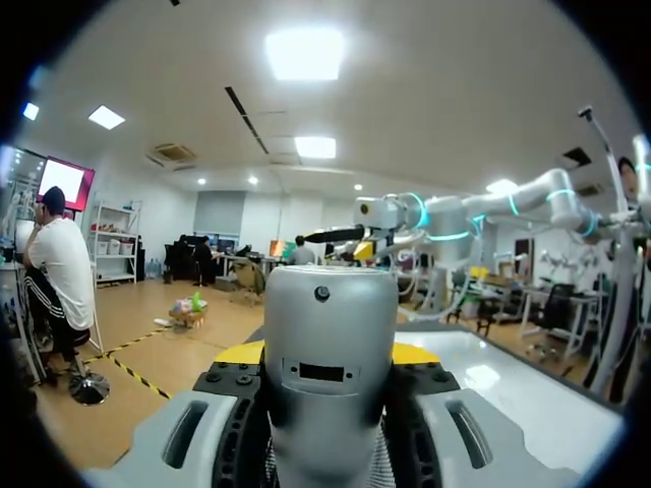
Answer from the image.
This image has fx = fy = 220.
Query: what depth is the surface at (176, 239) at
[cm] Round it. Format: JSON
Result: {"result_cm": 446}
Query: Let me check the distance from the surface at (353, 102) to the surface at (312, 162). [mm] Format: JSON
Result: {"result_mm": 1818}
